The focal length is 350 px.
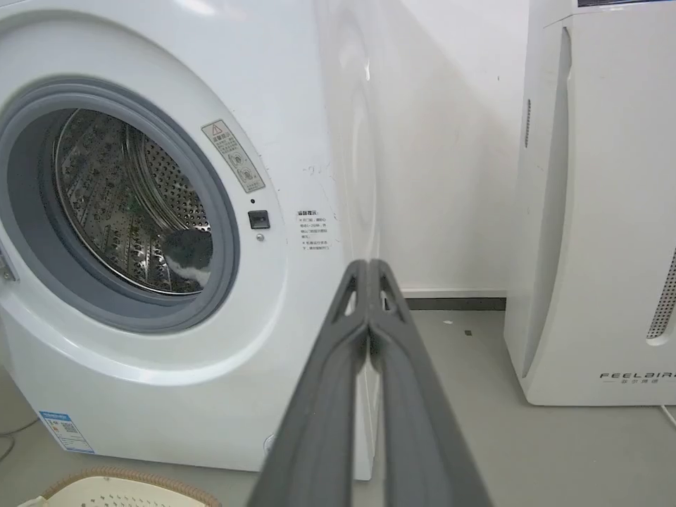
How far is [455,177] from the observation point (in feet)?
2.736

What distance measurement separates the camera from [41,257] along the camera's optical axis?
0.512 meters

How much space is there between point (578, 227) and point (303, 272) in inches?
15.67

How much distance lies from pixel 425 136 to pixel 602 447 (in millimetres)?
719

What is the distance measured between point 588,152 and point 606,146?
22mm

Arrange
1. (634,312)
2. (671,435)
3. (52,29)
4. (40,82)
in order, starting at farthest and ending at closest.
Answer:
(671,435) → (634,312) → (40,82) → (52,29)

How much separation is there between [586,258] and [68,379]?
84.3 centimetres

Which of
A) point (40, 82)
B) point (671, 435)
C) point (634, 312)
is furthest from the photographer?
point (671, 435)

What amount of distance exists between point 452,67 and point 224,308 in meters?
0.679

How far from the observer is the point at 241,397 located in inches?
20.57

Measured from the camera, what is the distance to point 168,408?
568 mm

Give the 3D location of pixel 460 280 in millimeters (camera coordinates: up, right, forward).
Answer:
(-76, 342, 953)

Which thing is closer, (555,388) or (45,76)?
(45,76)

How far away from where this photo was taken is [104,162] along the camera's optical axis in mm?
559

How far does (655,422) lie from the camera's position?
23.41 inches

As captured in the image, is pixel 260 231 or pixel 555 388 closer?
pixel 260 231

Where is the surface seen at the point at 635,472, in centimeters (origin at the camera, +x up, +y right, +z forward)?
(-36.9, 49.9, 53.0)

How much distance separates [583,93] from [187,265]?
2.057ft

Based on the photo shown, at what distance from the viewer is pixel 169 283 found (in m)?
0.603

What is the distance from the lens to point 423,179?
0.854 meters

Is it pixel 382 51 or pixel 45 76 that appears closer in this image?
pixel 45 76

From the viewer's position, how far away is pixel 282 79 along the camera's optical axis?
321mm

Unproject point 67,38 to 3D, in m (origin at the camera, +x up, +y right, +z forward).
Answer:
(0.221, -0.277, 0.359)
